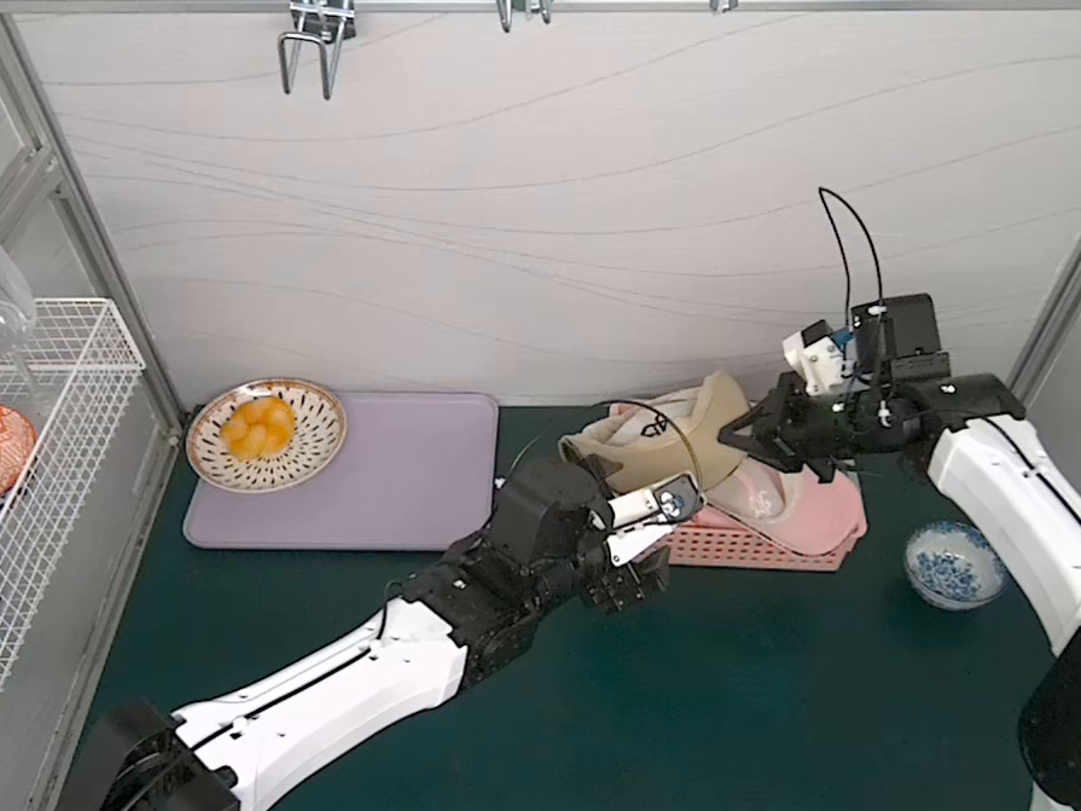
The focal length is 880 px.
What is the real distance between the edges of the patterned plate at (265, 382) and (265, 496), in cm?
16.6
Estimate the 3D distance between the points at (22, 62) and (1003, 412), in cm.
96.0
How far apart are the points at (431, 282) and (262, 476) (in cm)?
33.3
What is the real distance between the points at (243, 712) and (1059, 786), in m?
0.482
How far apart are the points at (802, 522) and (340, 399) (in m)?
0.626
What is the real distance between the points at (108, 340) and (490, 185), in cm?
43.4
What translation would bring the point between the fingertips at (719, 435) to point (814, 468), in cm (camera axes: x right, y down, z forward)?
7.6, 3.4, -6.7
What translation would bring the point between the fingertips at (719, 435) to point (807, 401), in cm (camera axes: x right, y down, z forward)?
6.1, -2.4, -9.3
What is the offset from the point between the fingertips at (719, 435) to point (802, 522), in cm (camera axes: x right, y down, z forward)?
11.9, 9.1, 13.0
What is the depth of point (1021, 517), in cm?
57.1
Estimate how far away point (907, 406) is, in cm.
65.2
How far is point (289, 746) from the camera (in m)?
0.479
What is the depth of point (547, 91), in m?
0.936
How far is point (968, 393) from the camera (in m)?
0.651
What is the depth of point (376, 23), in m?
0.871
